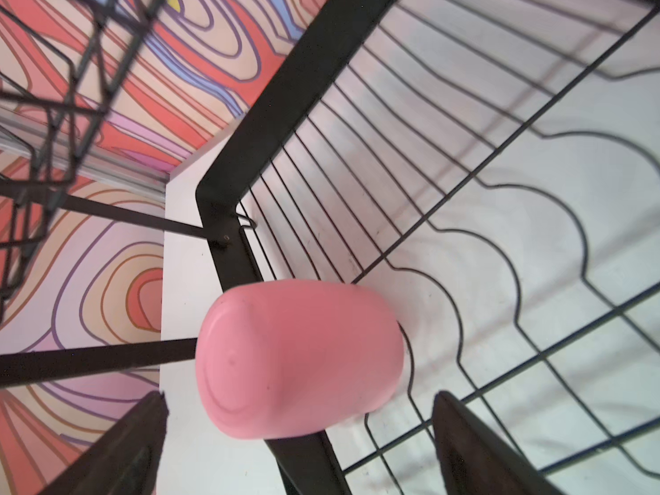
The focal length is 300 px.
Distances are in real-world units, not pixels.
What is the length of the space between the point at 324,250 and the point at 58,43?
349mm

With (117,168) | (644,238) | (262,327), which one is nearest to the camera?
(262,327)

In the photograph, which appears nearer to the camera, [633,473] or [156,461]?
[156,461]

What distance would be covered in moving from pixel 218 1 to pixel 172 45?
0.07 m

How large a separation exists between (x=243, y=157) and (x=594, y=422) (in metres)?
0.28

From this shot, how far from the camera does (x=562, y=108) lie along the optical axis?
17.0 cm

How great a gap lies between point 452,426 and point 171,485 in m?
0.39

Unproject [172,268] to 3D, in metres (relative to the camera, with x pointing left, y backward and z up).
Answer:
(0.228, -0.408, -0.028)

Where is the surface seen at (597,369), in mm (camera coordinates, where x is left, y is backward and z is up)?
(-119, -149, -51)

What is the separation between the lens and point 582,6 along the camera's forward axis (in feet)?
0.57

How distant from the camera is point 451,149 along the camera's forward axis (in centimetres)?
19.8

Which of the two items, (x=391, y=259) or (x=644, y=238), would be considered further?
(x=391, y=259)

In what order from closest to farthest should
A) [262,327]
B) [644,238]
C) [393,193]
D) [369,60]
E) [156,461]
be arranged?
[156,461] < [262,327] < [644,238] < [393,193] < [369,60]

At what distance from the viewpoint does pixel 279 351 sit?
11.8cm

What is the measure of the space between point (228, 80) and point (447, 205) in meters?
0.31

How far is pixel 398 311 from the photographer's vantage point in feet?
0.66

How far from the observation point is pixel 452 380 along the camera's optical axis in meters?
0.18

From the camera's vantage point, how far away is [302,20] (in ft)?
1.01

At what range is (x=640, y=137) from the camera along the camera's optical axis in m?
0.15

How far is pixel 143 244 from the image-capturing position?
1.531ft

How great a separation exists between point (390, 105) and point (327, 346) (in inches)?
6.98

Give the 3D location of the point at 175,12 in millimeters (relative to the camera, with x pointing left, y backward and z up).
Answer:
(155, -280, 220)

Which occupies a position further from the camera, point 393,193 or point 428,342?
point 393,193
